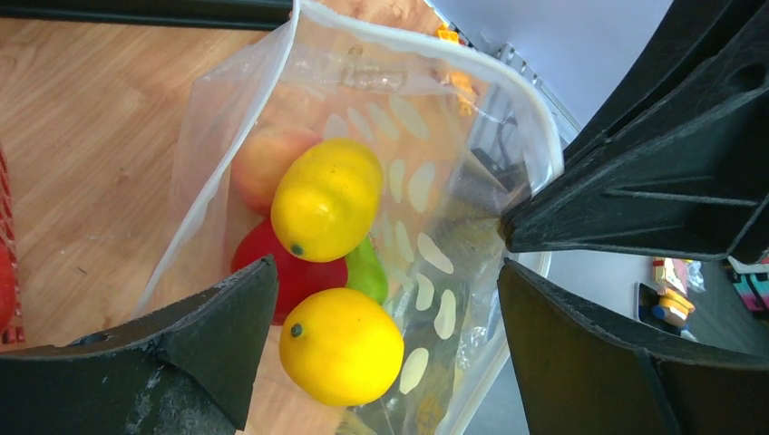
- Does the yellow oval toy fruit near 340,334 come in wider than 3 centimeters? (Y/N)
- Y
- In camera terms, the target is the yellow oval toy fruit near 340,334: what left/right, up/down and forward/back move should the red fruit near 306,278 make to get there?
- right by 2.5 centimeters / down by 2.5 centimeters / back by 3.0 centimeters
